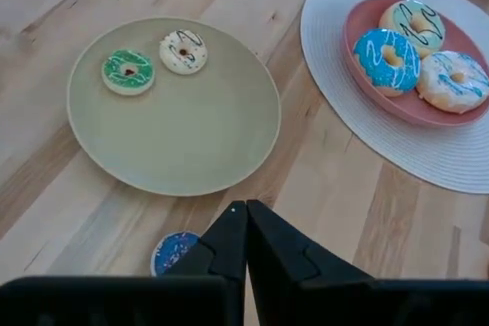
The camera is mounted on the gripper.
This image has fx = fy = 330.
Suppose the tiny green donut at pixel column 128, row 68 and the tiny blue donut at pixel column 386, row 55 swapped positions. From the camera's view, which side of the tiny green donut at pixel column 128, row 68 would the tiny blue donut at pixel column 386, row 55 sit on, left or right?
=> left
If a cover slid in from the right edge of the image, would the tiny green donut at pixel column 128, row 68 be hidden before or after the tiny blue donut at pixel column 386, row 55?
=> after
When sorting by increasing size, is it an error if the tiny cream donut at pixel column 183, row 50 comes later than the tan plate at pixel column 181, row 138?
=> yes
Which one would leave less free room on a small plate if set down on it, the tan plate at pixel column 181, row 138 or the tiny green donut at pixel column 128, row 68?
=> the tan plate
